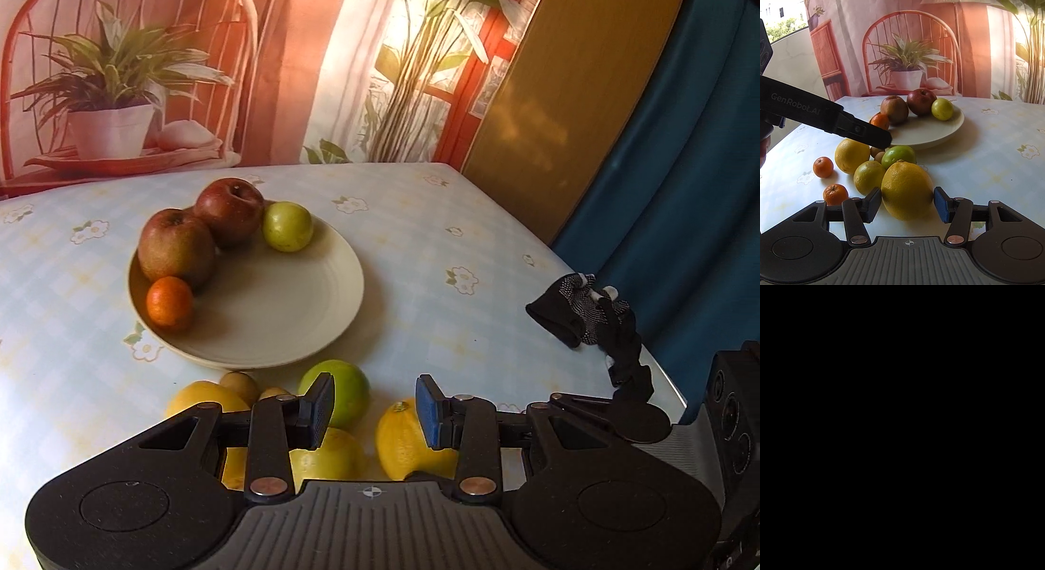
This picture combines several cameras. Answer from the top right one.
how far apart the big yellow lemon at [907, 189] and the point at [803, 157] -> Roughly 31.4 cm.
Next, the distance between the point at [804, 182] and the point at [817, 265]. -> Roughly 27.0 cm.
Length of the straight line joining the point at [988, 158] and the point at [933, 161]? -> Roughly 8.8 cm.
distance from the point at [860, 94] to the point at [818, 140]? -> Roughly 45.2 cm.
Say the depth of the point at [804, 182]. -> Roughly 25.8 cm.
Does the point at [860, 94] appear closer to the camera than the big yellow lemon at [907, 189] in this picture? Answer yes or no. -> No.
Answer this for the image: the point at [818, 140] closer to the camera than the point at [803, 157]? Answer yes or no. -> No.
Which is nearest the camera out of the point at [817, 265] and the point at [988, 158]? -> The point at [817, 265].
